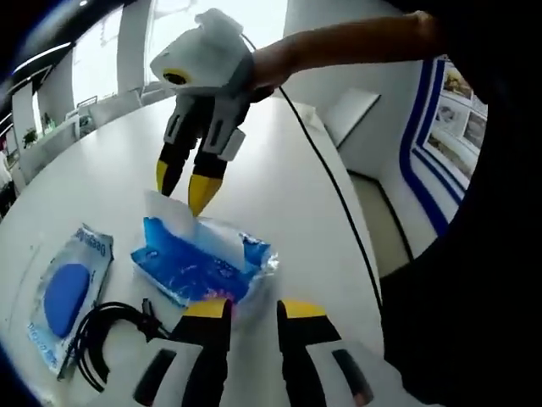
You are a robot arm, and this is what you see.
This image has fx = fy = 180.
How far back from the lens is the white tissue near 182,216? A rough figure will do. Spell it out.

Seventeen centimetres

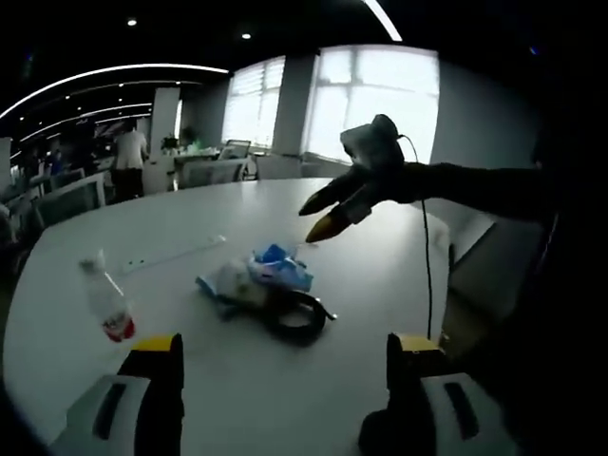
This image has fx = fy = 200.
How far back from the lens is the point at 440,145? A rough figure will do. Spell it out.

One hundred forty-three centimetres

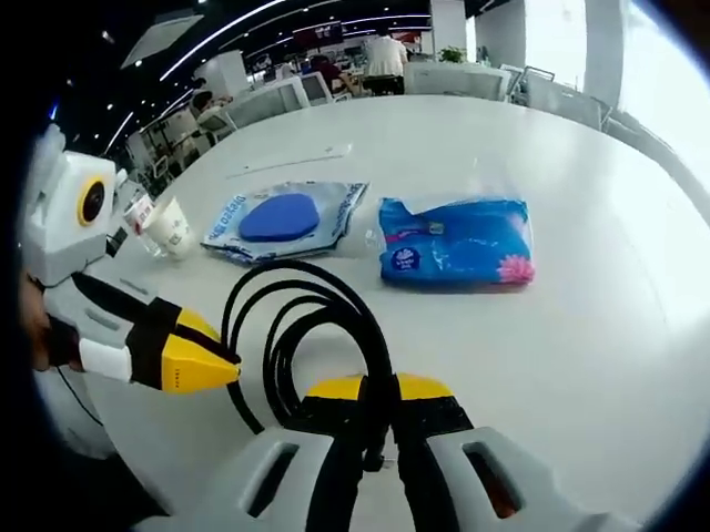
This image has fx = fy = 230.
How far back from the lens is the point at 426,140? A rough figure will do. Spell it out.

Thirty-nine centimetres

